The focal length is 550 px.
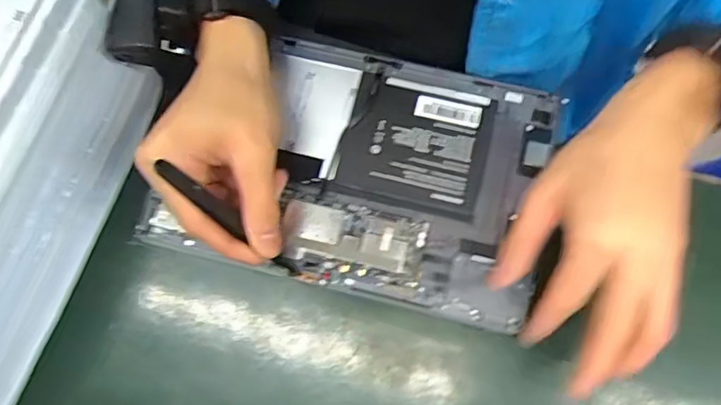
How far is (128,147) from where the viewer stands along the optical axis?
1.314ft

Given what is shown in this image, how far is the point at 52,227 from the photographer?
1.175ft

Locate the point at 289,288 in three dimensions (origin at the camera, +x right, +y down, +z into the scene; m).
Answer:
(-0.049, 0.060, 0.385)

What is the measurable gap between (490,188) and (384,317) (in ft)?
0.37

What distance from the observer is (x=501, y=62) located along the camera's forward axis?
357 mm

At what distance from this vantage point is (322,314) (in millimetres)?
382

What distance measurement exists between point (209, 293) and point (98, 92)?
0.15 meters

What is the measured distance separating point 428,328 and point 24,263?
26.3 cm

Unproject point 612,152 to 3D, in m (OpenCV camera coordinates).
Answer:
(0.142, -0.028, 0.311)

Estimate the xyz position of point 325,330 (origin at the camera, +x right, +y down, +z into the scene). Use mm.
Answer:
(-24, 88, 379)

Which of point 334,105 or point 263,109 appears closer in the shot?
point 263,109

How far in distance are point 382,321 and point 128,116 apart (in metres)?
0.23

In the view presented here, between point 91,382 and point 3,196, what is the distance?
5.70 inches

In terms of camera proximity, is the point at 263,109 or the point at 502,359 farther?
the point at 502,359

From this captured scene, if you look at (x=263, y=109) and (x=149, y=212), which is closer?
(x=263, y=109)

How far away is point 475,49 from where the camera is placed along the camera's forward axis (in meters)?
0.34

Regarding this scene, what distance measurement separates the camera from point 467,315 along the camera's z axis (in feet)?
1.16

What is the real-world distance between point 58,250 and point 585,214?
1.095ft

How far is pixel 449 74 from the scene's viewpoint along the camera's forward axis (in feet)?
1.29

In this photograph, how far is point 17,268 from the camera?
33.9 cm

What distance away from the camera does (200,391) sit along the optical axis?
0.37 metres
